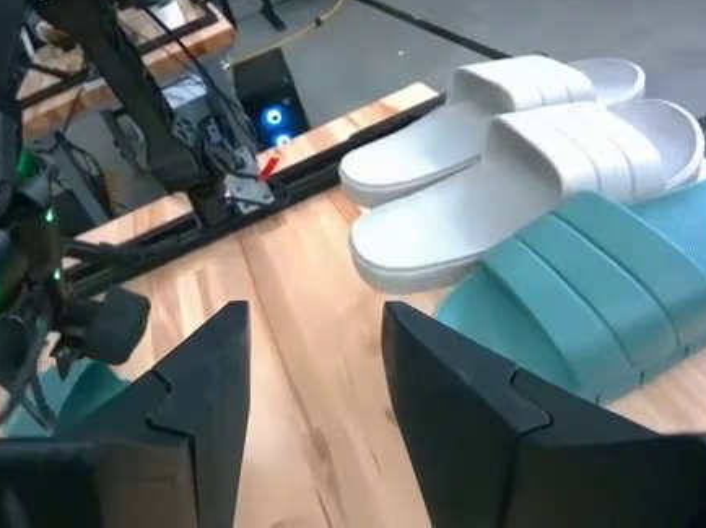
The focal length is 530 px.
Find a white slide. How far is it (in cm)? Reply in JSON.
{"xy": [618, 151], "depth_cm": 33.3}
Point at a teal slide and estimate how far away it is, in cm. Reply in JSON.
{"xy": [618, 283], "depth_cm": 25.3}
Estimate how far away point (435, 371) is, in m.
0.080
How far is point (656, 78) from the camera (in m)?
2.129
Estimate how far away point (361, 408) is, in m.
0.481
